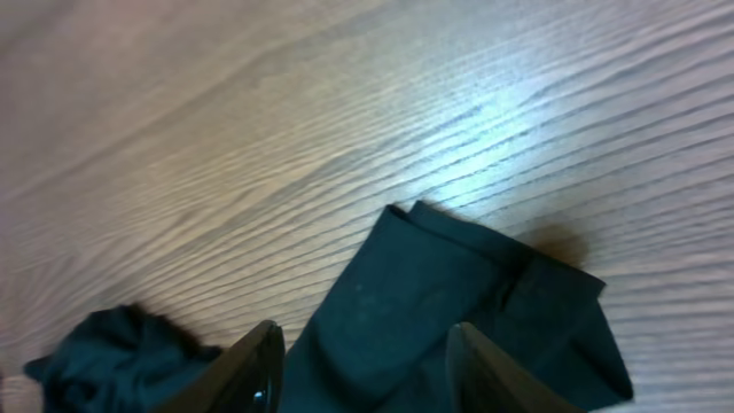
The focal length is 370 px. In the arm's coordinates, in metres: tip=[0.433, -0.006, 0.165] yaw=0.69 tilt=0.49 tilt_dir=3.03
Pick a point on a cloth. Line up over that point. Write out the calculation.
Cloth: pixel (437, 274)
Spot straight below the gripper: (450, 239)
Offset right in the image ≈ -0.008 m
Offset up in the image ≈ -0.023 m
Image right, in the arm's axes = (cos(yaw), sin(yaw)) = (cos(0.69), sin(0.69)) = (0.771, 0.637)
Image up, in the arm's axes = (-sin(yaw), cos(yaw)) = (-0.637, 0.771)
Move = offset right · image right + offset up · image up = -0.008 · (0.771, 0.637) + (-0.023) · (-0.637, 0.771) = (0.008, -0.023) m
New position = tip + move = (0.433, -0.006) + (0.008, -0.023) = (0.441, -0.029) m
Length of the move = √(0.008² + (-0.023)²) = 0.024 m
Already lined up (within 0.02 m)? 0.024 ≥ 0.02, so no
